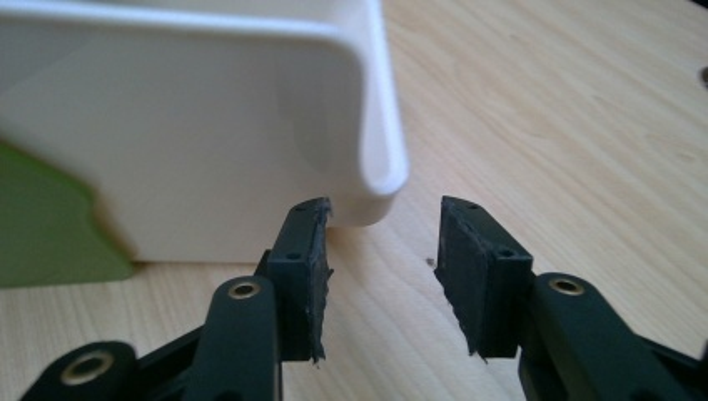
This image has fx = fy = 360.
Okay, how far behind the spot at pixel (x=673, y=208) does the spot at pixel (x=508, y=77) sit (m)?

0.048 metres

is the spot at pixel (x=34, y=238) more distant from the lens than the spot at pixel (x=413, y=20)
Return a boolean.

false

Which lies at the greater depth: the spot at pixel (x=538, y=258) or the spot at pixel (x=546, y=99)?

the spot at pixel (x=546, y=99)

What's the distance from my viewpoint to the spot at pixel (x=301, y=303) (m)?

0.073 metres

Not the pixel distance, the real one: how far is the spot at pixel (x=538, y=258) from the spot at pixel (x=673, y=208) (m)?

0.092 metres

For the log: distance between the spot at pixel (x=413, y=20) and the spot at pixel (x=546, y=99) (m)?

0.113 metres

